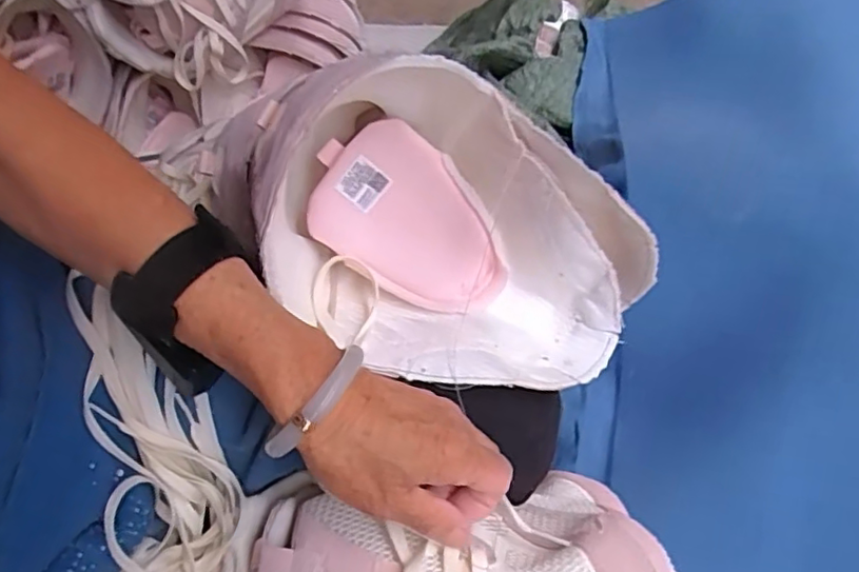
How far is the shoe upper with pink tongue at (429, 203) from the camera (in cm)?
35.2
